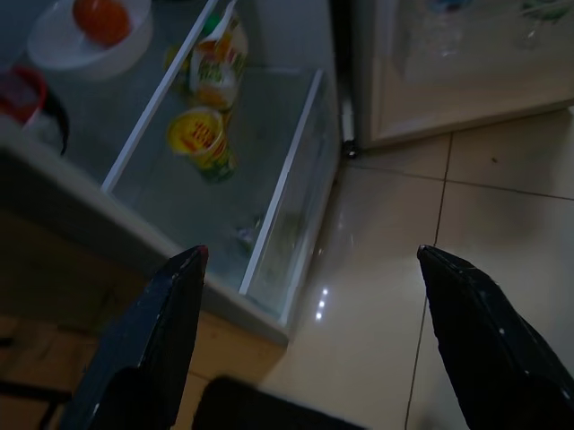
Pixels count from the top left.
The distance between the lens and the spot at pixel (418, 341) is 59.6 cm.
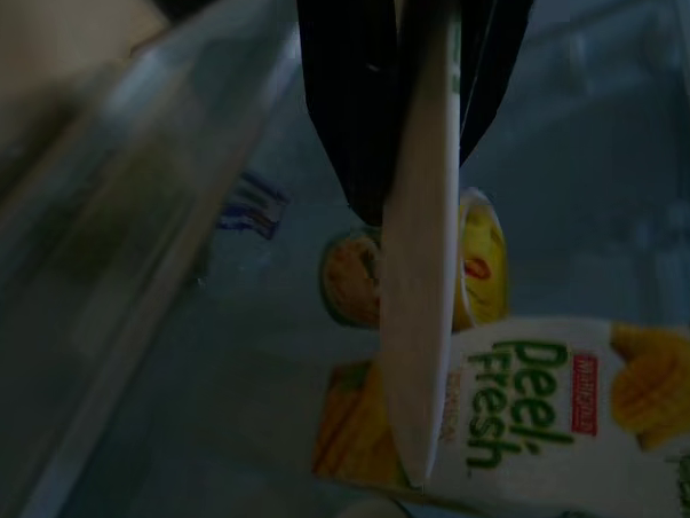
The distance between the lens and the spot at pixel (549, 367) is 14.1 cm.
